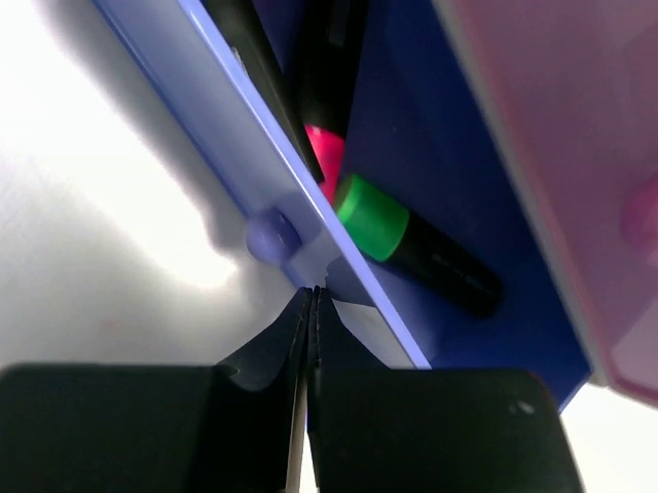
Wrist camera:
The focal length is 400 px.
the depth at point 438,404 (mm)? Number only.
32
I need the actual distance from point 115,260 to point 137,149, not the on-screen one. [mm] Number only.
42
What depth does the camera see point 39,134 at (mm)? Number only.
135
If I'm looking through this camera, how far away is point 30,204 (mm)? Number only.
135
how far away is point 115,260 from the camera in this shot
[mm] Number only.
147
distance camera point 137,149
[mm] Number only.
148
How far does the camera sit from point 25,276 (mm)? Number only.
136
